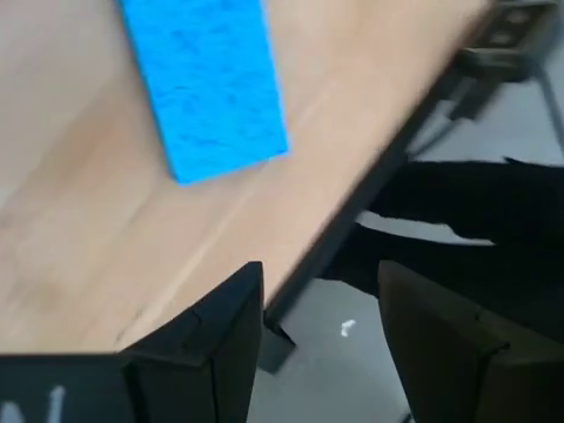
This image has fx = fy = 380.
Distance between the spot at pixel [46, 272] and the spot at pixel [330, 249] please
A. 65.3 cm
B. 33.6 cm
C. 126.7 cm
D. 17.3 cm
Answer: D.
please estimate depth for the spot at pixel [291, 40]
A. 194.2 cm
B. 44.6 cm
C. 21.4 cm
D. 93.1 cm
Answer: C.
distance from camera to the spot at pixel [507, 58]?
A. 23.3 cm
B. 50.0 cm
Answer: A.
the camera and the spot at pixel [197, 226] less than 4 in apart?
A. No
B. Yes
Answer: A.
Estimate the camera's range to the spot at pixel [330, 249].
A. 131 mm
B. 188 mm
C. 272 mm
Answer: C.
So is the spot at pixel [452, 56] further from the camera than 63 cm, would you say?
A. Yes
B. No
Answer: B.
